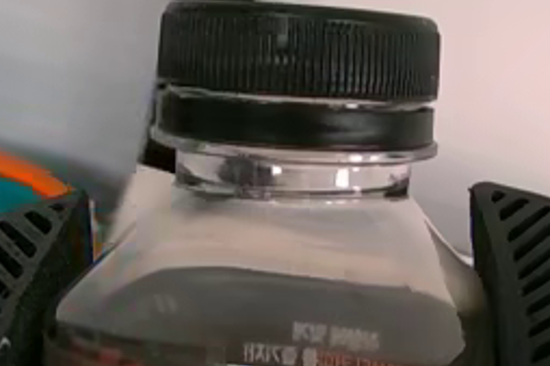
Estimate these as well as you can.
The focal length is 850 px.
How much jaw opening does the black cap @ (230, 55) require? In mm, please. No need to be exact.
17 millimetres
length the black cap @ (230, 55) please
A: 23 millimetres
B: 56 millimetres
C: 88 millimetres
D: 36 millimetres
D
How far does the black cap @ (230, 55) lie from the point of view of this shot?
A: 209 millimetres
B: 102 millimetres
B
